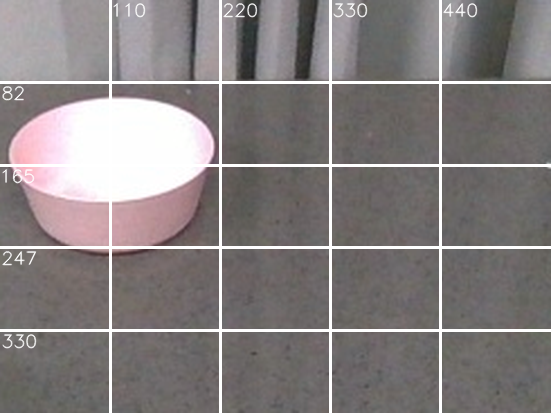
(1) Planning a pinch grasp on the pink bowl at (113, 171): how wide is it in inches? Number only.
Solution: 4.5
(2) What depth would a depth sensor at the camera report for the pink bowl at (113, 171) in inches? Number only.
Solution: 22.7
